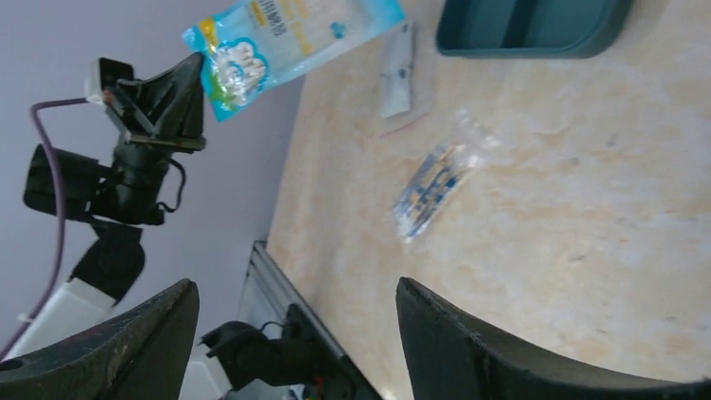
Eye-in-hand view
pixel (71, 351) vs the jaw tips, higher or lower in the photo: lower
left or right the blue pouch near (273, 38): left
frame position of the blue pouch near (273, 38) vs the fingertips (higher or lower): higher
